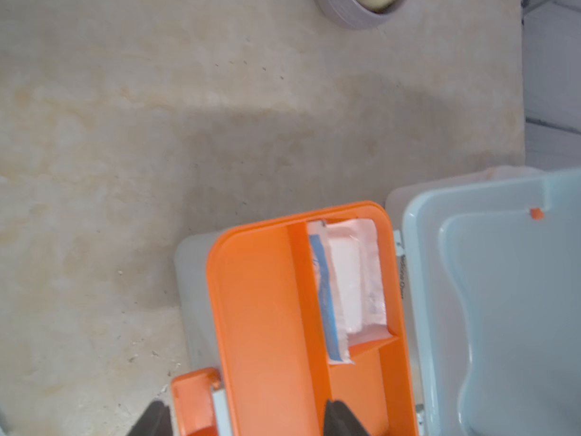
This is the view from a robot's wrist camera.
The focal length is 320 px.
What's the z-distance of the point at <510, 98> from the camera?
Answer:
619 millimeters
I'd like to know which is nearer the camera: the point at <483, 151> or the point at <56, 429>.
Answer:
The point at <56, 429>
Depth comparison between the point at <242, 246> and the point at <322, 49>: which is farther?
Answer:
The point at <322, 49>
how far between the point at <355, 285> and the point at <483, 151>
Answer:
419 millimeters
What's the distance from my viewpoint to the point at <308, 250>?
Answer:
231 millimeters
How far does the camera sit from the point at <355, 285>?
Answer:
274 millimeters
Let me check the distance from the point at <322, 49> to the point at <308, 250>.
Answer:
274 millimeters
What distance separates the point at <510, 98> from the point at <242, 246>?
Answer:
597 millimeters
